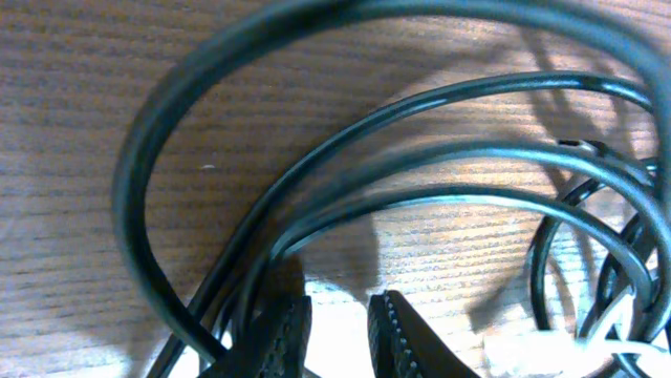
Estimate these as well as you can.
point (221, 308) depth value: 9.0 cm
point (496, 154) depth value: 10.4 cm
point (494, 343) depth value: 13.1 cm
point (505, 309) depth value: 12.9 cm
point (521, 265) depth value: 12.5 cm
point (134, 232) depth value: 7.9 cm
